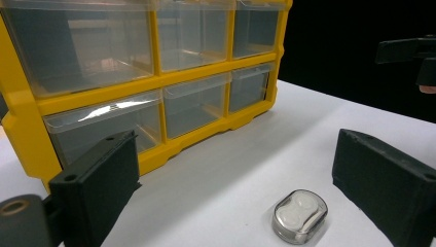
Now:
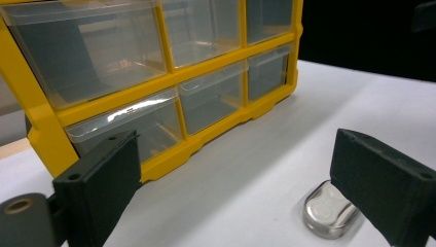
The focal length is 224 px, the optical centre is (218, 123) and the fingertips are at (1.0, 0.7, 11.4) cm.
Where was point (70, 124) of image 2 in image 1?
[50, 113]
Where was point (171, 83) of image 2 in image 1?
[156, 86]
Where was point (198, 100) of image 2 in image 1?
[181, 106]
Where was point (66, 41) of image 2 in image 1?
[54, 32]
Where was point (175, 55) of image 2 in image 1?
[163, 59]
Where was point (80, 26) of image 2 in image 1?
[70, 21]
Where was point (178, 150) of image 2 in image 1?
[156, 153]
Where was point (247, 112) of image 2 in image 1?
[226, 122]
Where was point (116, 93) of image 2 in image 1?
[101, 88]
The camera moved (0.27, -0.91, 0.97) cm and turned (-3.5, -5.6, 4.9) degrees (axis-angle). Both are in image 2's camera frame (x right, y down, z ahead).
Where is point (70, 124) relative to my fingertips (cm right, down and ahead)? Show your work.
Match in image 1: (50, 113)
Lens distortion: small, but the parallax is too slight for a reliable depth
Depth ≈ 19.5 cm
Right of the camera = (x − centre x) × depth ÷ focal length = (70 − 218) × 19.5 ÷ 224 = -12.9 cm
Down from the camera = (y − centre y) × depth ÷ focal length = (124 − 123) × 19.5 ÷ 224 = 0.1 cm
Offset = (right, down, depth) − fingertips = (-12.9, 0.1, 19.5) − (1.0, 0.7, 11.4) = (-13.9, -0.6, 8.1) cm
Between the fingers? no
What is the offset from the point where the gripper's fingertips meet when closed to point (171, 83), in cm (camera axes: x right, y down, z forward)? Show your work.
Match in image 1: (156, 86)
Lens distortion: small
Corrected for the turn = (156, 86) rotated by (3.5, 5.6, -4.9) degrees = (175, 77)
Parallax in y = 77 − 83 = -6 px, too small to triangulate
Depth ≈ 25.2 cm
Right of the camera = (x − centre x) × depth ÷ focal length = (171 − 218) × 25.2 ÷ 224 = -5.3 cm
Down from the camera = (y − centre y) × depth ÷ focal length = (83 − 123) × 25.2 ÷ 224 = -4.5 cm
Offset = (right, down, depth) − fingertips = (-5.3, -4.5, 25.2) − (1.0, 0.7, 11.4) = (-6.3, -5.2, 13.8) cm
Between the fingers? no
